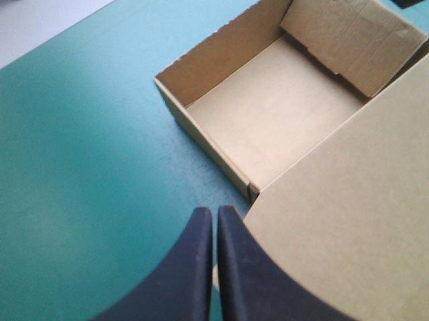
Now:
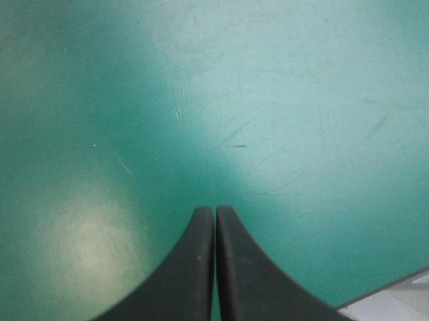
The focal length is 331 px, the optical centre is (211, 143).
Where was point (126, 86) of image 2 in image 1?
out of view
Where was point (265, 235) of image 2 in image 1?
out of view
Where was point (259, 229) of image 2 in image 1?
out of view
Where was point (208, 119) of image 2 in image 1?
out of view
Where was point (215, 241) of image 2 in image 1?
on the gripper
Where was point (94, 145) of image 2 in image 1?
out of view
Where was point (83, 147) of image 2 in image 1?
out of view
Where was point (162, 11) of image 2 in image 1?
hidden
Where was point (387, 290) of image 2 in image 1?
out of view
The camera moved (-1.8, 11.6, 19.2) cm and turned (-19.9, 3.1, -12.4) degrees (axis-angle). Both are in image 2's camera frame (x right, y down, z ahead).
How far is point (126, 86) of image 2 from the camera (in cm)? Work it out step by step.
Same point in image 1: out of view, so can't triangulate
Depth ≈ 24.9 cm
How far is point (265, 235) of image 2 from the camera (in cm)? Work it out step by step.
Same point in image 1: out of view, so can't triangulate
Depth ≈ 24.1 cm
